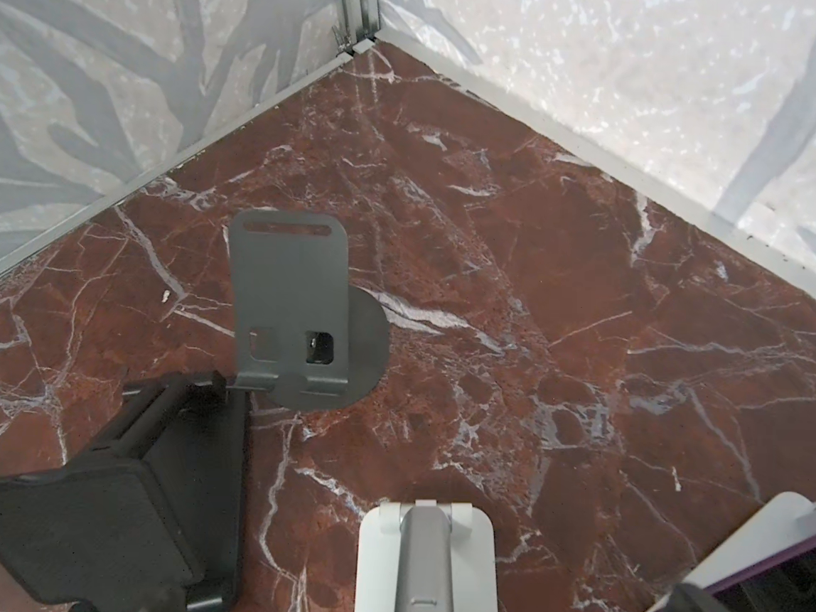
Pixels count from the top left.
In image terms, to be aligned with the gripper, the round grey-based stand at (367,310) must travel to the right.
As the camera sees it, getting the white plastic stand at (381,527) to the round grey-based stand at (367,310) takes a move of 1.6 cm to the left, 9.7 cm up and 8.5 cm forward.
